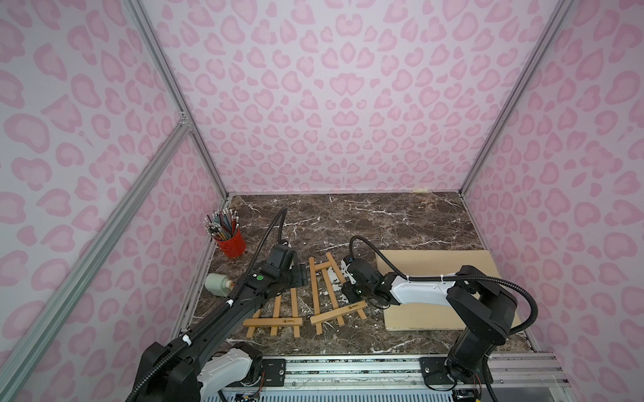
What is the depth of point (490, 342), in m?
0.475
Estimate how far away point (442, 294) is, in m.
0.511
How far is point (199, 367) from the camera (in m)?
0.425
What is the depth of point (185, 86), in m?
0.882
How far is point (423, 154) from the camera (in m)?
1.119
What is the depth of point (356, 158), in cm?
113.1
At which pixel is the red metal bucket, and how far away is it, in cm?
(233, 247), 96.1 cm
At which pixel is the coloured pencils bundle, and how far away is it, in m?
(223, 224), 0.973 m
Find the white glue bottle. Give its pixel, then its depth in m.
(215, 283), 0.838 m
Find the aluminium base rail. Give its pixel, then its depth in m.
(346, 374), 0.762 m
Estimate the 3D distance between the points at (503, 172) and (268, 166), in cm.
98.9
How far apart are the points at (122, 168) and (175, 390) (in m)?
0.598
